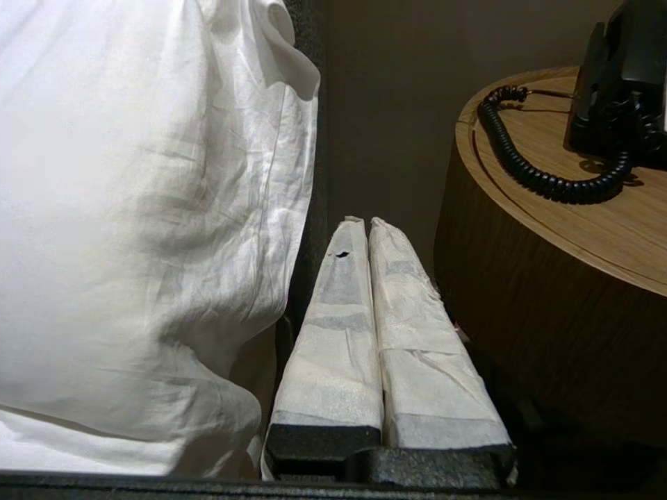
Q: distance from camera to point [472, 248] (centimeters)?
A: 40 centimeters
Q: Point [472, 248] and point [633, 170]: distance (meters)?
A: 0.15 meters
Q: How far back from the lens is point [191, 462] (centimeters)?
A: 25 centimeters
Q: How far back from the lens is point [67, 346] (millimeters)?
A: 220 millimeters
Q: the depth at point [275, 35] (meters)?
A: 0.35 meters
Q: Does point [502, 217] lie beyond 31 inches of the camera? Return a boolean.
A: false
